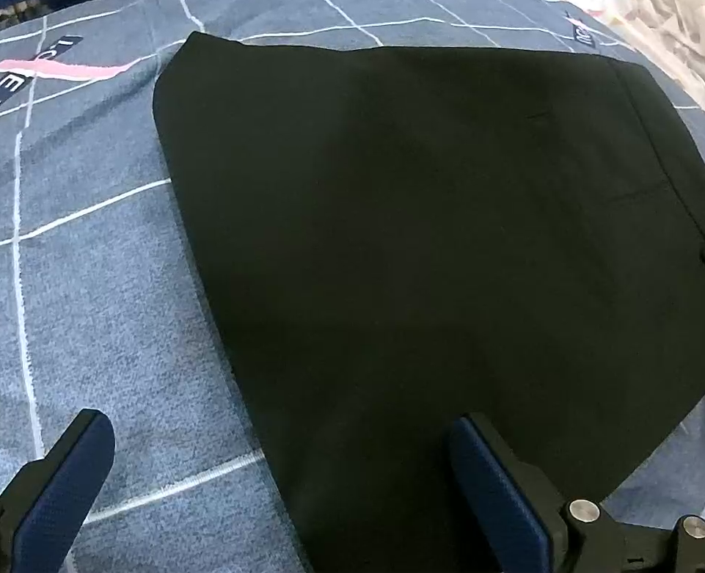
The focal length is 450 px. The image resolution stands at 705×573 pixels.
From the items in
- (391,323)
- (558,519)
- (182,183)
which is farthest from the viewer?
(182,183)

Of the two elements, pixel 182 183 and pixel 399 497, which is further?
pixel 182 183

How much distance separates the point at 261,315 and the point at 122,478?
2.73 inches

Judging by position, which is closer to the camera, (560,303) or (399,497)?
(399,497)

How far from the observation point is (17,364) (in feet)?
0.420

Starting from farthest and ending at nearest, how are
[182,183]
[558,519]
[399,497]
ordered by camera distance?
[182,183] → [399,497] → [558,519]

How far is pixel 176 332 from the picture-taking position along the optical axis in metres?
0.149

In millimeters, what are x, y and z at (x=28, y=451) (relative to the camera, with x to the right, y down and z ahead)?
(-104, 56, 113)

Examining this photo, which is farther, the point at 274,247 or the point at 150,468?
the point at 274,247

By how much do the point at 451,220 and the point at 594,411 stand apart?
8.4cm

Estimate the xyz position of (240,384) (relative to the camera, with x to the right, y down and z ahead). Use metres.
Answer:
(-0.034, 0.031, 0.135)

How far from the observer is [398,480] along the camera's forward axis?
0.380ft

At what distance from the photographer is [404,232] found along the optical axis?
0.501 feet

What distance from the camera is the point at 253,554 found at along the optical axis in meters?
0.113

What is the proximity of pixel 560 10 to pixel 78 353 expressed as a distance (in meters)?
0.669

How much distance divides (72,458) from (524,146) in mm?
202

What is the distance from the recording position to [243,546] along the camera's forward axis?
11.4cm

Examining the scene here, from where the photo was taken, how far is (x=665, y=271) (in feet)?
0.568

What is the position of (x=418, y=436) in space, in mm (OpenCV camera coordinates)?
(20, 42, 122)

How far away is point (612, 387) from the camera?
140 millimetres

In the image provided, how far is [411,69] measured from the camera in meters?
0.193

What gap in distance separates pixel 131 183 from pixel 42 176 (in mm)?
51

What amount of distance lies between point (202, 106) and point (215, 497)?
15.5 cm
